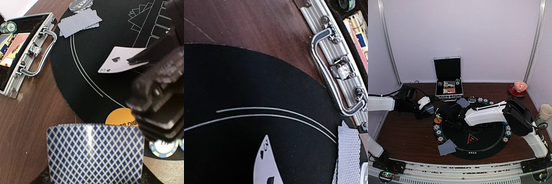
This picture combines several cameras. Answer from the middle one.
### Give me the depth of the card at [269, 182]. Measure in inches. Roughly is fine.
5 inches.

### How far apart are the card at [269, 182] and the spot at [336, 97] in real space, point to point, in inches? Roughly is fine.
5 inches.

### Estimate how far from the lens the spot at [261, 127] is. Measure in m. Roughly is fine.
0.14 metres.

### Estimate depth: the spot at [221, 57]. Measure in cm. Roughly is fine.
13 centimetres.

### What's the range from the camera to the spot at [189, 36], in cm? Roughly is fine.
12 centimetres.

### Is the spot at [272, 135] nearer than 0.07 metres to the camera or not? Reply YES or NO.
NO.

